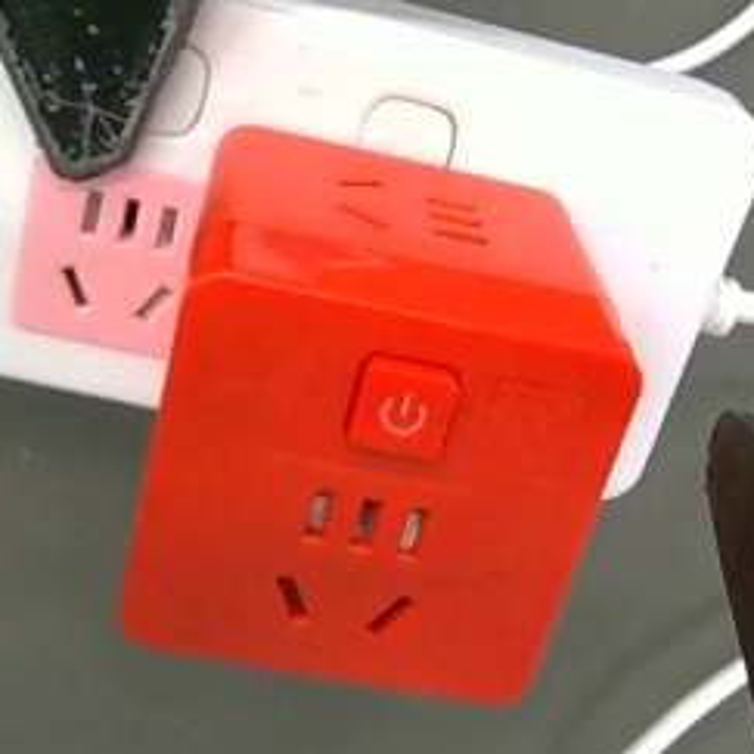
**Quick one: is the red cube socket @ (404, 380) under 2 cm wide?**
Nope.

**please estimate depth for the red cube socket @ (404, 380)
In centimetres, please.**
14.7 cm.

